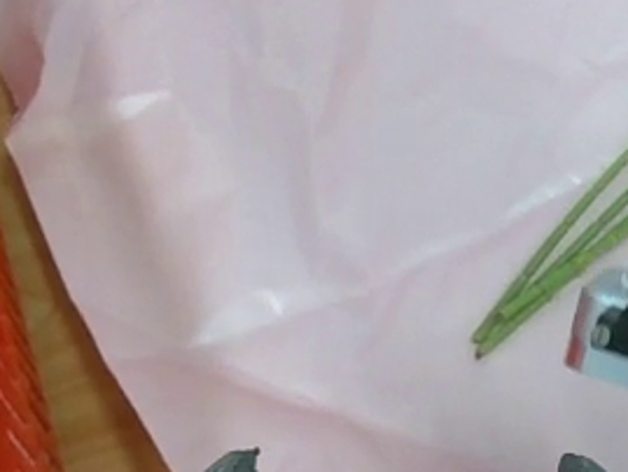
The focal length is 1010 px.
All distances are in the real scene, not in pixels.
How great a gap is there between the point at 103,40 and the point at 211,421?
0.660 feet

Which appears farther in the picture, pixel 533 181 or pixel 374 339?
pixel 533 181

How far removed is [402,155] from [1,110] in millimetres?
202

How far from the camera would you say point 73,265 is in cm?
46.2

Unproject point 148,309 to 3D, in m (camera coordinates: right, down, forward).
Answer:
(-0.072, 0.034, 0.455)

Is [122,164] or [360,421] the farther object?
[122,164]

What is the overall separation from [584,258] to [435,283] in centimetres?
6.9

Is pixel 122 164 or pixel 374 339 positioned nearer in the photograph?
pixel 374 339

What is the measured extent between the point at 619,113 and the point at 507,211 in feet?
0.262

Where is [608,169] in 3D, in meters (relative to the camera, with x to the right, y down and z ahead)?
(0.138, -0.031, 0.468)

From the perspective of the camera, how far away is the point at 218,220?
470 mm

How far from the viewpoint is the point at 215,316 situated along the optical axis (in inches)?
17.76

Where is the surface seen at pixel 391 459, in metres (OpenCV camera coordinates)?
(0.032, 0.092, 0.409)

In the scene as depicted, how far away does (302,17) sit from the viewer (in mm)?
537

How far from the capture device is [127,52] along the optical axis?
1.674ft

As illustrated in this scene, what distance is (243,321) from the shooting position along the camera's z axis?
1.475 feet

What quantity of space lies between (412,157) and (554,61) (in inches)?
3.63

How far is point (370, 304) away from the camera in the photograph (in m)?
0.448

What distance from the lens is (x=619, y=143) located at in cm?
48.0

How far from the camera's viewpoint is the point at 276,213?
0.475m

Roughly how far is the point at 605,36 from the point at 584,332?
303 mm
